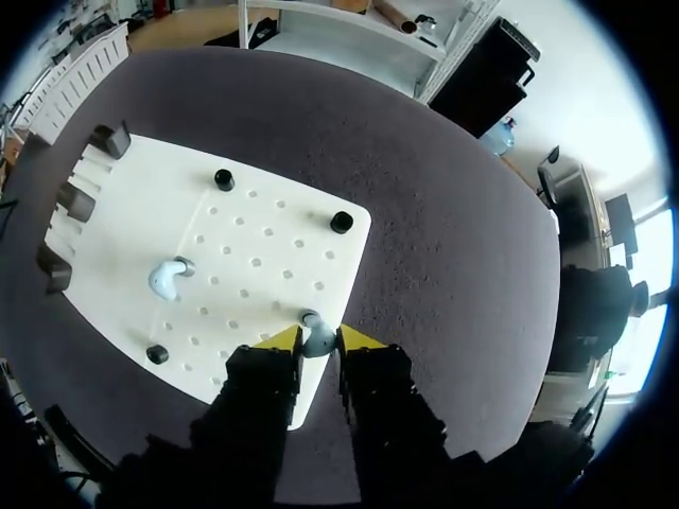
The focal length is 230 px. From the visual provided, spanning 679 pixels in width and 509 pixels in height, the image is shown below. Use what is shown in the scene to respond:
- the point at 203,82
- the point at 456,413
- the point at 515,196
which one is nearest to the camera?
the point at 456,413

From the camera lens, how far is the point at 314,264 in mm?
138

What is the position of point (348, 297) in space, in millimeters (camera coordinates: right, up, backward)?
(14, -31, -139)

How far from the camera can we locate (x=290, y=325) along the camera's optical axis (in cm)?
12.7

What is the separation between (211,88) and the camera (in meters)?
0.162

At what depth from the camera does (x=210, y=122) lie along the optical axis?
153 millimetres

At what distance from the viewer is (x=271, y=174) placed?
14.6 cm

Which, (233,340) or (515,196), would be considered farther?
(515,196)

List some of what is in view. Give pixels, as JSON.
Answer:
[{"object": "pale blue earbud", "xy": [315, 335]}]

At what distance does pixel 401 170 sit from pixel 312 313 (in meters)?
0.137

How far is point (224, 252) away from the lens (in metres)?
0.128

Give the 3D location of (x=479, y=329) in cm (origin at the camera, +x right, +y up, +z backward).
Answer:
(14.0, -7.5, -16.1)

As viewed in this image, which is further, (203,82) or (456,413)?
(203,82)

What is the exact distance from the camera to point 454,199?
18.5 cm

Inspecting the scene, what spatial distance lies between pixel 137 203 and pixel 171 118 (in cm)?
9.2

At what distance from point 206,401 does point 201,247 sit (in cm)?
10.1

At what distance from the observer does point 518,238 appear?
0.201 meters

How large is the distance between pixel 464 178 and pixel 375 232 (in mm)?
132
